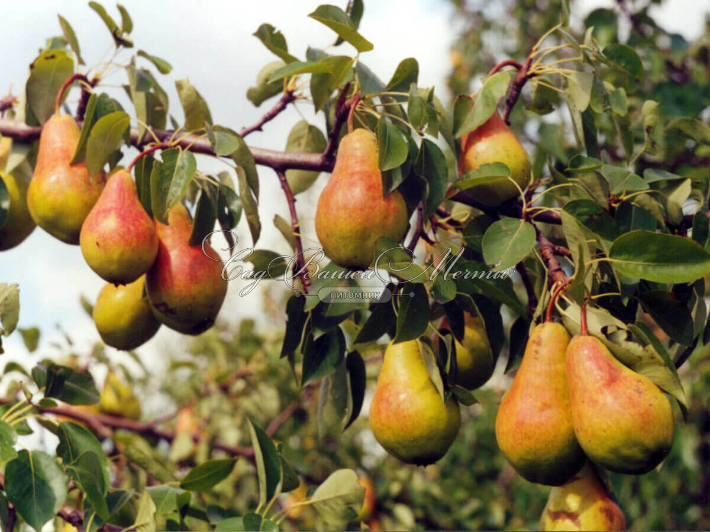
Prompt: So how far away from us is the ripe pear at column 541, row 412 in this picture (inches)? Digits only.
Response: 25.7

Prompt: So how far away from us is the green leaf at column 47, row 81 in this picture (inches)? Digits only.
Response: 33.3

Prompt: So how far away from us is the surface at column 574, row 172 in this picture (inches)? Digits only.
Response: 29.7

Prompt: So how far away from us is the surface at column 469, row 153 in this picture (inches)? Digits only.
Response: 30.5

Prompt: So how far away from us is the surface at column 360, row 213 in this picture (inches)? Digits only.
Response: 27.0

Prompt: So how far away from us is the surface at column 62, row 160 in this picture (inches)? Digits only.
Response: 30.8

